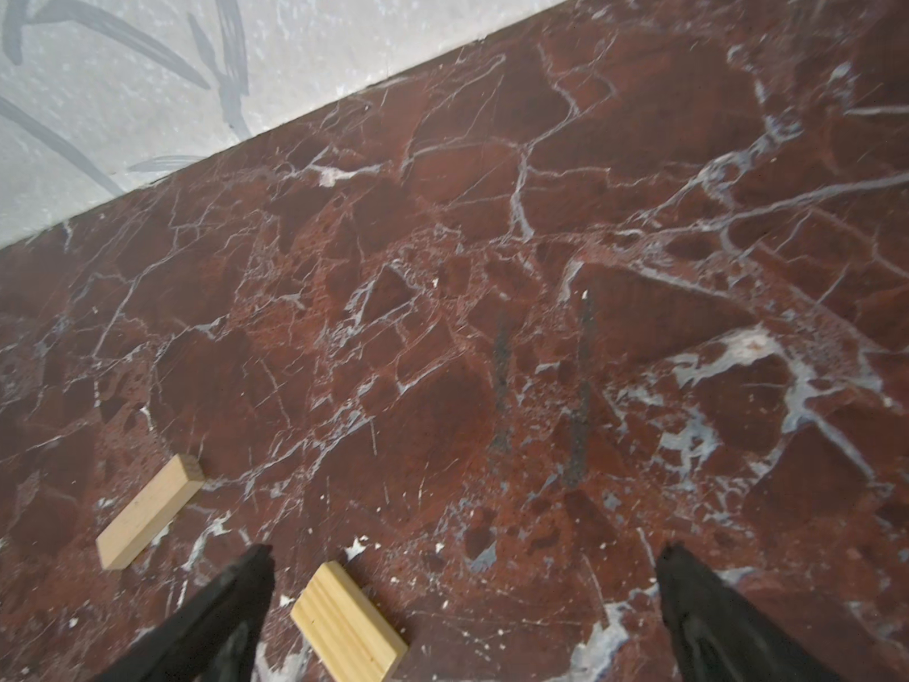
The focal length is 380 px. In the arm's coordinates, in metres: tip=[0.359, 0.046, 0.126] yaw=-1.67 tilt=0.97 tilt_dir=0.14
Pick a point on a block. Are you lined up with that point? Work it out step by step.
Block: pixel (349, 629)
Spot straight below the gripper: (531, 554)
Gap right in the picture ~ -0.092 m
Gap up in the picture ~ -0.031 m
Picture right, in the arm's axes = (cos(yaw), sin(yaw)) = (cos(-1.67), sin(-1.67)) = (-0.099, -0.995)
Picture up, in the arm's axes = (-sin(yaw), cos(yaw)) = (0.995, -0.099)
Move = gap right * picture right + gap up * picture up = -0.092 * (-0.099, -0.995) + (-0.031) * (0.995, -0.099) = (-0.022, 0.095) m
Target = tip + move = (0.359, 0.046) + (-0.022, 0.095) = (0.337, 0.141) m
Distance to move = sqrt((-0.022)**2 + 0.095**2) = 0.098 m
Lined up (within 0.02 m)? 0.098 >= 0.02, so no
